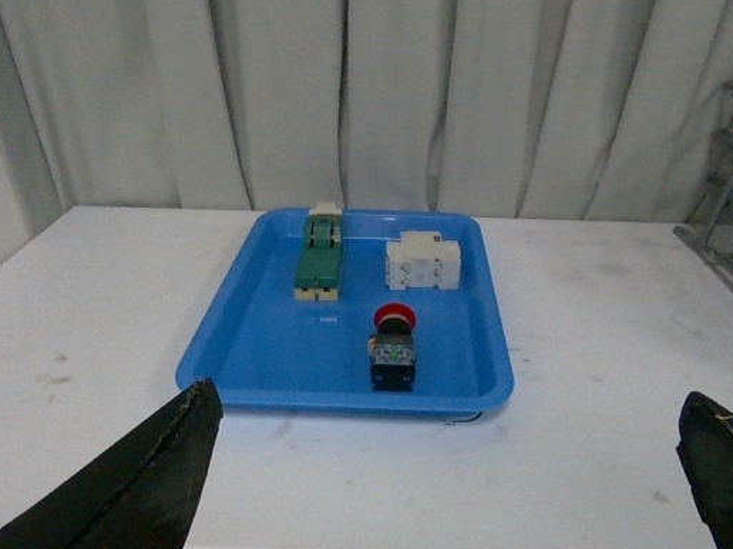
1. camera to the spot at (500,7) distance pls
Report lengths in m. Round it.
It's about 0.58 m away.
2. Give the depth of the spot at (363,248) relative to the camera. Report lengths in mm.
Maybe 670 mm.
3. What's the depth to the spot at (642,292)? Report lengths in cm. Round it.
Somewhere near 59 cm.
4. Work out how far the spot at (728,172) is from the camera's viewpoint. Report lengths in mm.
Depth: 660 mm.
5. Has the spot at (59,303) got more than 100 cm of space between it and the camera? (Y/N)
N
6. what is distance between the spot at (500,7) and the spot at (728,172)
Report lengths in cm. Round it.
Estimated: 34 cm.
